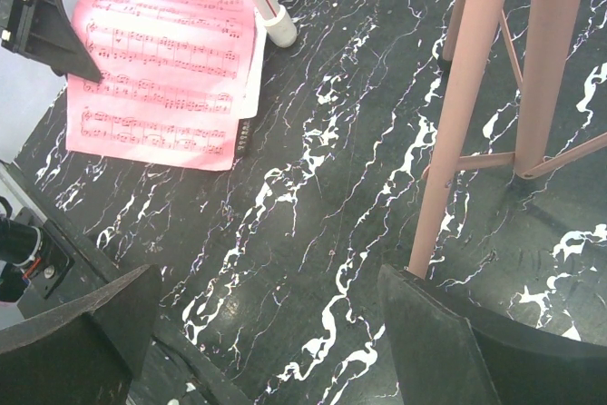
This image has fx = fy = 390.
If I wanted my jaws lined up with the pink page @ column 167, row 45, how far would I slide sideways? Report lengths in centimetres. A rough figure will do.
Left by 12 centimetres.
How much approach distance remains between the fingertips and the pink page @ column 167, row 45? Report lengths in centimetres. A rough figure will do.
~39 centimetres.
